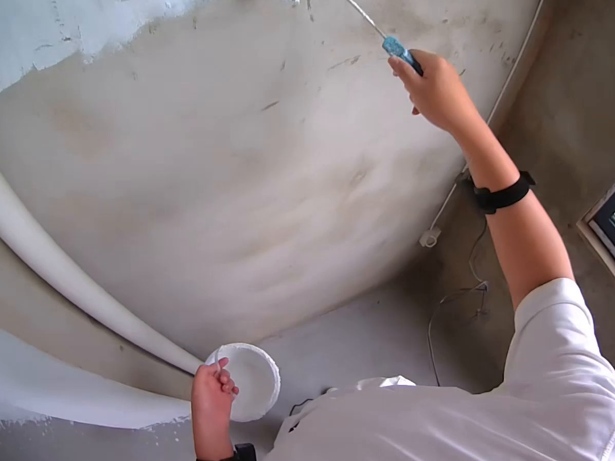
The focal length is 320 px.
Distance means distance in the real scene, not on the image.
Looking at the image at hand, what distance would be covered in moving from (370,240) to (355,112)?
2.105ft

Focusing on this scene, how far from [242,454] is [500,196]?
1.784 feet

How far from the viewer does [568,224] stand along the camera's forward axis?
2.534 ft

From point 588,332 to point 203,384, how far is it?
533mm

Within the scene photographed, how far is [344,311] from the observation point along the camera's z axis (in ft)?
5.12

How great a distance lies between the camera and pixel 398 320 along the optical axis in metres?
1.60

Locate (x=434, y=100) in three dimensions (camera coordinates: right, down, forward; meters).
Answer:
(0.145, -0.152, 0.324)

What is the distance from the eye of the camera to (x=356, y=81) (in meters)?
0.54

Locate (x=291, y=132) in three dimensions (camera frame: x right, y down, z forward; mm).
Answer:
(-35, -189, 595)

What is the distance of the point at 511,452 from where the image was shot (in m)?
0.16

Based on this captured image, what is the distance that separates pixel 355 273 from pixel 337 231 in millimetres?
375

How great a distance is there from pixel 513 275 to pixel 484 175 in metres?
0.14

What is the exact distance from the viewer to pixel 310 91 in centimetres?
53.3

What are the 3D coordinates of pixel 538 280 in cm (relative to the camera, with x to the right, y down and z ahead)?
(28.6, 7.0, 31.8)

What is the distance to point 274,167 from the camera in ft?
2.17

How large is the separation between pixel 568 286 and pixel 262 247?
76.7 cm

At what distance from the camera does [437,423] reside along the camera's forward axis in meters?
0.24

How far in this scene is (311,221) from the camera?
0.89m
